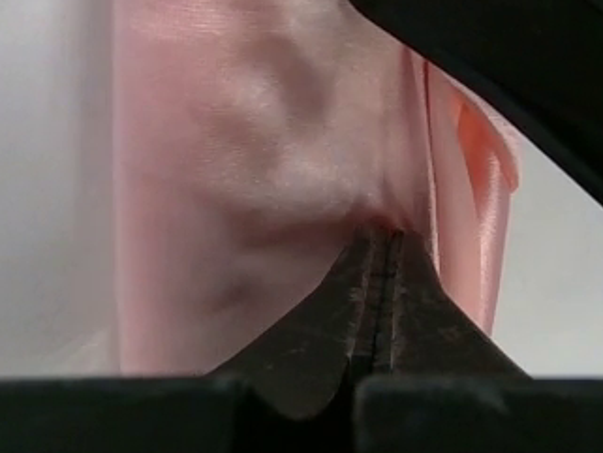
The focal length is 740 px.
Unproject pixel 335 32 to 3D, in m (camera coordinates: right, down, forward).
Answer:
(0.006, -0.032, 0.119)

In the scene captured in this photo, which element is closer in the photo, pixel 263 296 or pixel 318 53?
pixel 318 53

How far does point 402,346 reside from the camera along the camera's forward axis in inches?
3.40

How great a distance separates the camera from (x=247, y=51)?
11.6 centimetres

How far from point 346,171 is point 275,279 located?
0.02 metres

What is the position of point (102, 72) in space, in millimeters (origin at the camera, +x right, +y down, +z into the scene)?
(-31, -24, 119)

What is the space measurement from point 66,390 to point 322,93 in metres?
0.09

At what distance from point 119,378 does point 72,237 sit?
0.10m

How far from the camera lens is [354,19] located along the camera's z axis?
0.12m

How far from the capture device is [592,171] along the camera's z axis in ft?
0.33

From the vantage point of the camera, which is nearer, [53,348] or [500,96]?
[500,96]

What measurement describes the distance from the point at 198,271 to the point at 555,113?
0.224ft

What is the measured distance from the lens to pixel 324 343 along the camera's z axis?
0.293 feet

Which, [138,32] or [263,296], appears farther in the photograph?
[263,296]

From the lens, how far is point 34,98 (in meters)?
0.12

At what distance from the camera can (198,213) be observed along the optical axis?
0.423 ft

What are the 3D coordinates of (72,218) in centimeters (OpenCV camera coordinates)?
(-3.8, -0.2, 13.1)

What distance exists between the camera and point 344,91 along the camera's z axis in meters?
0.13

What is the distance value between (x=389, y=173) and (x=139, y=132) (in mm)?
46

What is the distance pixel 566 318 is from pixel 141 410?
0.681ft

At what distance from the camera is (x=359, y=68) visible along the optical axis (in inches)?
4.91
